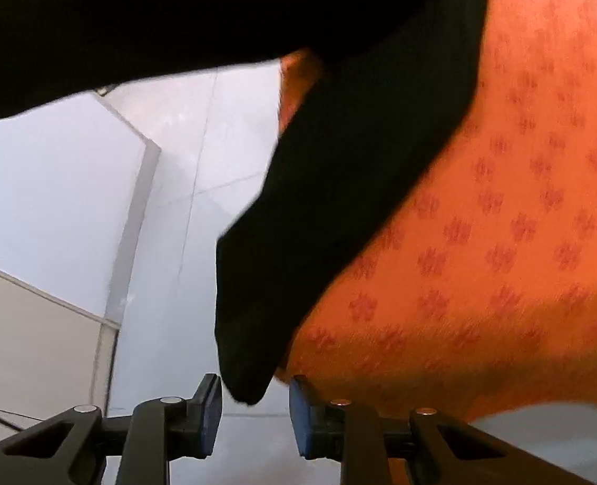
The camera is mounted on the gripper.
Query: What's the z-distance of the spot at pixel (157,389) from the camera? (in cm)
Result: 112.4 centimetres
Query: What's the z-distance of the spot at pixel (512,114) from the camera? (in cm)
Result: 17.2 centimetres
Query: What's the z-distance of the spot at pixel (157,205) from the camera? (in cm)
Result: 153.5 centimetres
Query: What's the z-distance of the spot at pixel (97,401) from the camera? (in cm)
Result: 115.8 centimetres
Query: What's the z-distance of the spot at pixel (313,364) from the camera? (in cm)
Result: 15.6 centimetres
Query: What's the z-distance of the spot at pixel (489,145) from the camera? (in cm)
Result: 16.9 centimetres
